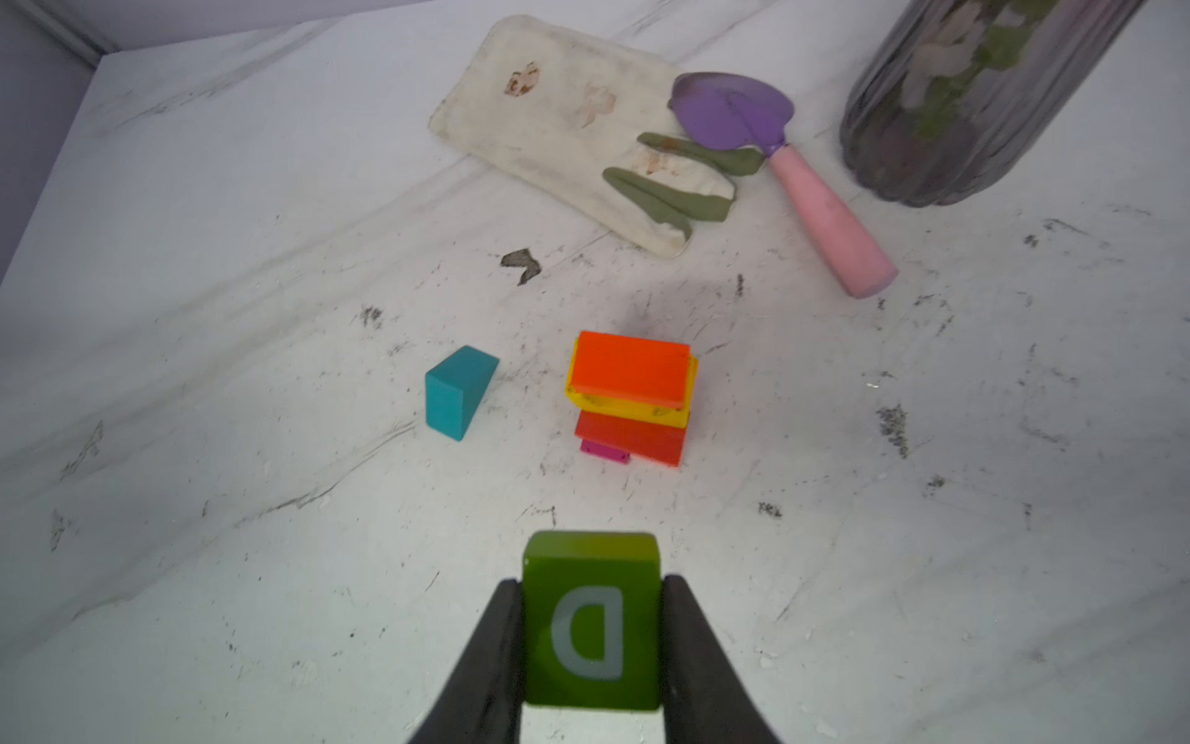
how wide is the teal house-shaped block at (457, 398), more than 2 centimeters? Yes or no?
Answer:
yes
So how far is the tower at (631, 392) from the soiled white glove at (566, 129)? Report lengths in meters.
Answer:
around 0.232 meters
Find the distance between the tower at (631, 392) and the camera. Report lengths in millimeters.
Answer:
around 183 millimeters
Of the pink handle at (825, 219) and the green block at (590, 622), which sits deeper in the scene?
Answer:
the pink handle
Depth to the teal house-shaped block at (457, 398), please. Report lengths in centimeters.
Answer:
around 26.1 centimeters
